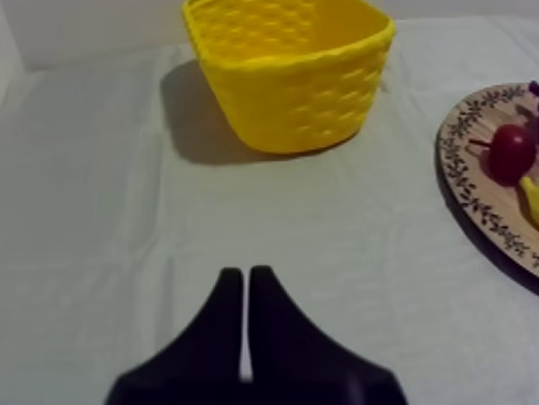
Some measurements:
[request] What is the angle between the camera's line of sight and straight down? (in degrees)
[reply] Around 44°
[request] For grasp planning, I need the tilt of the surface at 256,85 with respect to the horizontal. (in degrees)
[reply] Around 80°
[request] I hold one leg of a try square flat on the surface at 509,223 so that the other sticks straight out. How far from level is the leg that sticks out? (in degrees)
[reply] Around 85°
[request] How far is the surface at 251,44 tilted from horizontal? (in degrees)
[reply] Around 79°
